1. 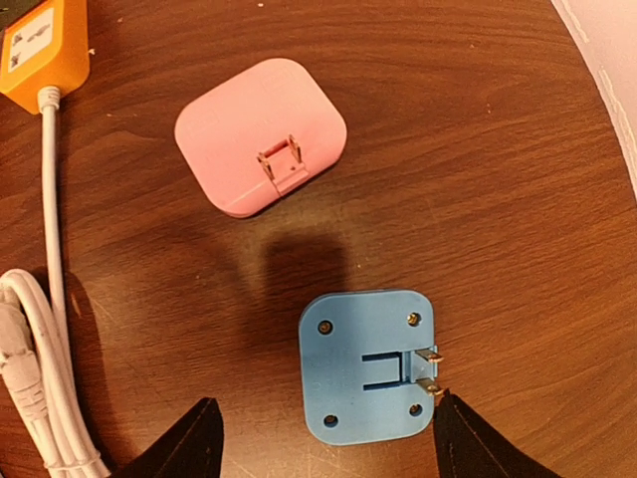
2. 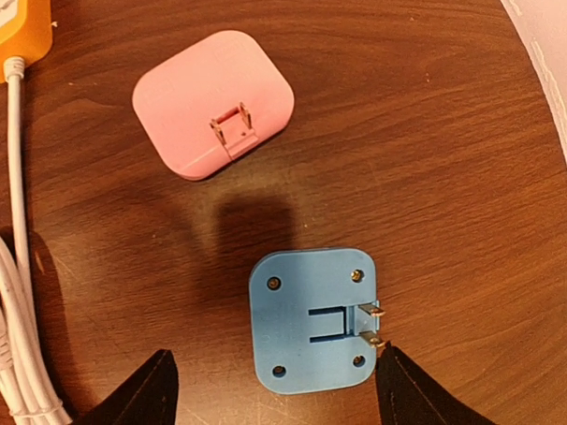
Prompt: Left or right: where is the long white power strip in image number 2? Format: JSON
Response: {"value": "left"}

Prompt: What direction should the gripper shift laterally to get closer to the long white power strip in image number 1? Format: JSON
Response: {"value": "left"}

